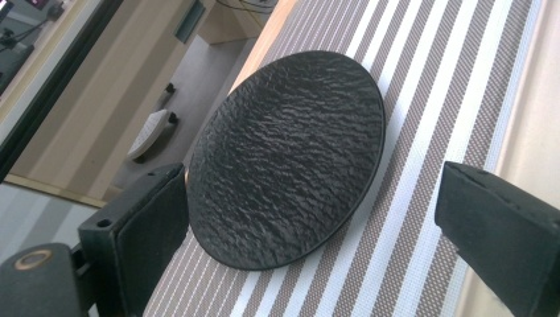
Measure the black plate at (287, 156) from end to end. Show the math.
Actual size ≈ 19.7 cm
Edges: (201, 244), (369, 76)
Apparent size = √((369 - 201)² + (244 - 76)²) = 238 px
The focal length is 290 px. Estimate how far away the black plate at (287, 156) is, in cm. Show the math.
Distance = focal length · actual size / apparent size = 290 · 19.7 / 238 = 24.0 cm
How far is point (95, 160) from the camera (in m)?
1.135
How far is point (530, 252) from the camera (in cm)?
6.2
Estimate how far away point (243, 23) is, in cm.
161.9
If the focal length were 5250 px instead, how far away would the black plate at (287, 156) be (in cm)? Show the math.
Distance = focal length · actual size / apparent size = 5250 · 19.7 / 238 = 434.6 cm
